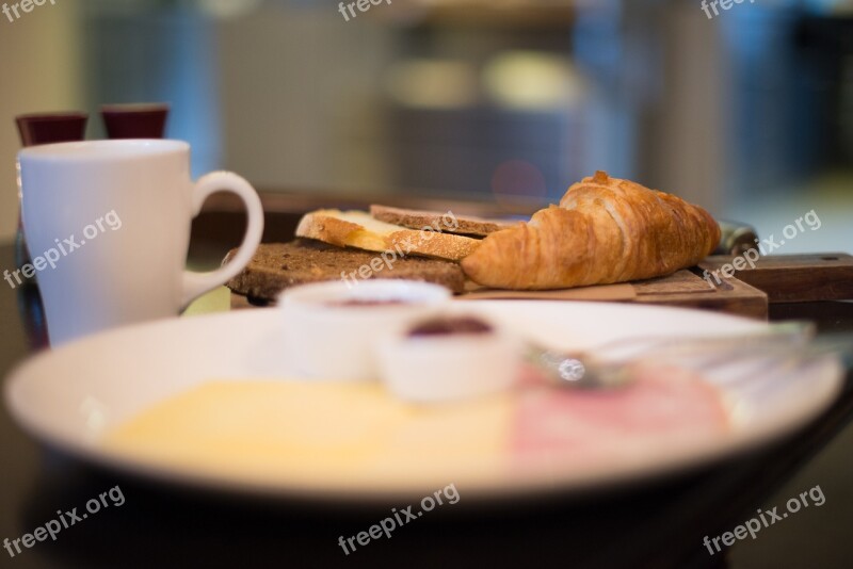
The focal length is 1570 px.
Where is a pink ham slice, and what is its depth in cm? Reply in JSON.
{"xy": [615, 420], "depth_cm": 53.4}
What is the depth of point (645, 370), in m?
0.574
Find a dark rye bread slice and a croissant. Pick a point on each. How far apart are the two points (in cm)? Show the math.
Dark rye bread slice: pixel (332, 266), depth ≈ 80.4 cm
Croissant: pixel (596, 240), depth ≈ 78.6 cm
Difference across the image ≈ 13.4 cm
Depth difference = 80.4 − 78.6 = 1.8 cm
Straight-line distance = √(difference across the image² + depth difference²) = √(13.4² + 1.8²) = 13.5 cm
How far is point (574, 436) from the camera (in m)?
0.524
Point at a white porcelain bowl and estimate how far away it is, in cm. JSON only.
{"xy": [351, 322], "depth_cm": 59.9}
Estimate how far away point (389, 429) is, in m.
0.544
